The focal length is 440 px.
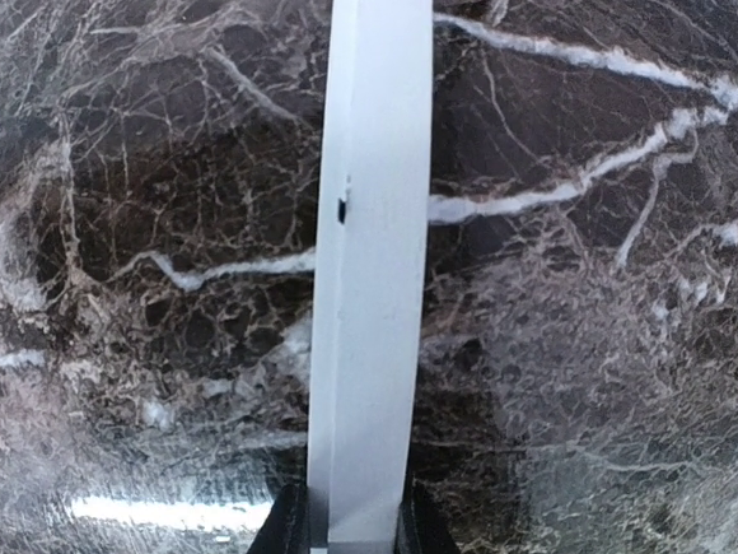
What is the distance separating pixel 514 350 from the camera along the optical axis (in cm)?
9.4

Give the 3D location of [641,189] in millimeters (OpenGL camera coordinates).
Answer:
(67, 21, -91)

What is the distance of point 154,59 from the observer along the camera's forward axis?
0.091 meters

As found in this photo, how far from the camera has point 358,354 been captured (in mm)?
76

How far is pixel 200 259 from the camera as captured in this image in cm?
9.5

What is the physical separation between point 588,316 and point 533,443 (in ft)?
0.109

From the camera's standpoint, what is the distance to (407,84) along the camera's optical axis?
0.075 meters

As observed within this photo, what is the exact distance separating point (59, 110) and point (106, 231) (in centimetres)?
3.9

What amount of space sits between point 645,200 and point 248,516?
12.8 centimetres

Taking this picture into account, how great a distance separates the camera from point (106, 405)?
0.098m

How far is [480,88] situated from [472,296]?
4.7cm

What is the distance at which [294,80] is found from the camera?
0.091 metres

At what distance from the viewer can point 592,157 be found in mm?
91

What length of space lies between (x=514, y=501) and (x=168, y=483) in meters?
0.091

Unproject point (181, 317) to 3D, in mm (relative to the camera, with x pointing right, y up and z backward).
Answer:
(-44, -10, -96)

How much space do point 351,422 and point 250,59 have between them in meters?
0.083

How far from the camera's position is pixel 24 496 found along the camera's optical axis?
0.333 ft

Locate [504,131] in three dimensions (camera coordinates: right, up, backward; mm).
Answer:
(31, 32, -91)

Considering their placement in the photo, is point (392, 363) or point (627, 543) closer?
point (392, 363)
